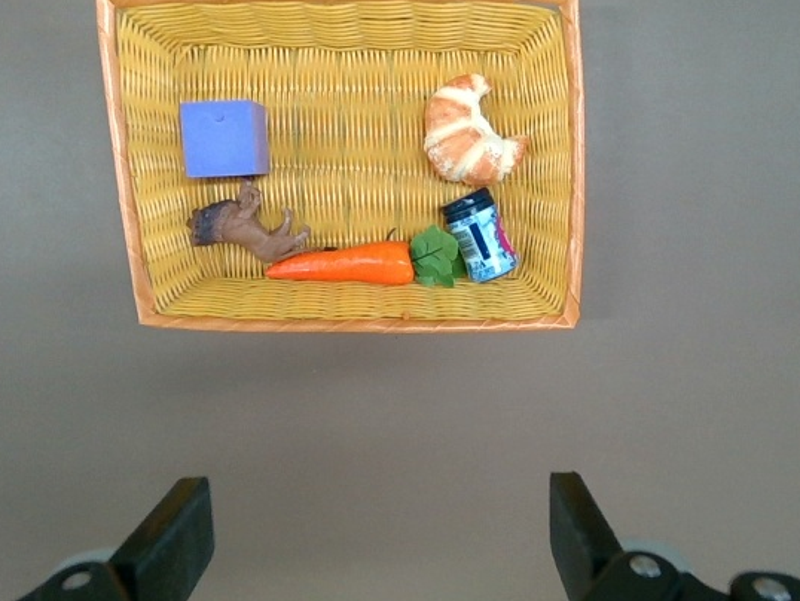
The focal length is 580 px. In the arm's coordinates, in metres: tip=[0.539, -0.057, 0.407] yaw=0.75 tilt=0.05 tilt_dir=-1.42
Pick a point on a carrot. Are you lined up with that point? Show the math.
Carrot: pixel (382, 262)
Going straight down, the gripper lands at: (417, 272)
Gap right in the picture ≈ -0.031 m
Gap up in the picture ≈ 0.010 m
Picture right, in the arm's axes = (cos(yaw), sin(yaw)) = (cos(0.75), sin(0.75)) = (0.732, 0.682)
Picture up, in the arm's axes = (-sin(yaw), cos(yaw)) = (-0.682, 0.732)
Move = gap right × picture right + gap up × picture up = -0.031 × (0.732, 0.682) + 0.010 × (-0.682, 0.732) = (-0.030, -0.014) m
Goal = tip + move = (0.539, -0.057) + (-0.030, -0.014) = (0.509, -0.071) m
Length of the move = √((-0.030)² + (-0.014)²) = 0.033 m
Lined up (within 0.02 m)? 0.033 ≥ 0.02, so no
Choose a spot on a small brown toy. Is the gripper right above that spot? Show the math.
Small brown toy: pixel (225, 222)
Going straight down, the gripper lands at: (417, 272)
Gap right in the picture ≈ -0.176 m
Gap up in the picture ≈ 0.048 m
Picture right, in the arm's axes = (cos(yaw), sin(yaw)) = (cos(0.75), sin(0.75)) = (0.732, 0.682)
Picture up, in the arm's axes = (-sin(yaw), cos(yaw)) = (-0.682, 0.732)
Move = gap right × picture right + gap up × picture up = -0.176 × (0.732, 0.682) + 0.048 × (-0.682, 0.732) = (-0.162, -0.085) m
Goal = tip + move = (0.539, -0.057) + (-0.162, -0.085) = (0.377, -0.142) m
Length of the move = √((-0.162)² + (-0.085)²) = 0.183 m
Lined up (within 0.02 m)? 0.183 ≥ 0.02, so no
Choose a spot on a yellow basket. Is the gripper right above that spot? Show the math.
Yellow basket: pixel (344, 63)
Going straight down, the gripper lands at: (417, 272)
Gap right in the picture ≈ -0.066 m
Gap up in the picture ≈ 0.192 m
Picture right, in the arm's axes = (cos(yaw), sin(yaw)) = (cos(0.75), sin(0.75)) = (0.732, 0.682)
Picture up, in the arm's axes = (-sin(yaw), cos(yaw)) = (-0.682, 0.732)
Move = gap right × picture right + gap up × picture up = -0.066 × (0.732, 0.682) + 0.192 × (-0.682, 0.732) = (-0.179, 0.096) m
Goal = tip + move = (0.539, -0.057) + (-0.179, 0.096) = (0.360, 0.039) m
Length of the move = √((-0.179)² + 0.096²) = 0.203 m
Lined up (within 0.02 m)? 0.203 ≥ 0.02, so no
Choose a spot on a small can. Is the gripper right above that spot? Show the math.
Small can: pixel (472, 217)
Going straight down, the gripper lands at: (417, 272)
Gap right in the picture ≈ 0.048 m
Gap up in the picture ≈ 0.051 m
Picture right, in the arm's axes = (cos(yaw), sin(yaw)) = (cos(0.75), sin(0.75)) = (0.732, 0.682)
Picture up, in the arm's axes = (-sin(yaw), cos(yaw)) = (-0.682, 0.732)
Move = gap right × picture right + gap up × picture up = 0.048 × (0.732, 0.682) + 0.051 × (-0.682, 0.732) = (0.000, 0.070) m
Goal = tip + move = (0.539, -0.057) + (0.000, 0.070) = (0.539, 0.013) m
Length of the move = √(0.000² + 0.070²) = 0.070 m
Lined up (within 0.02 m)? 0.070 ≥ 0.02, so no
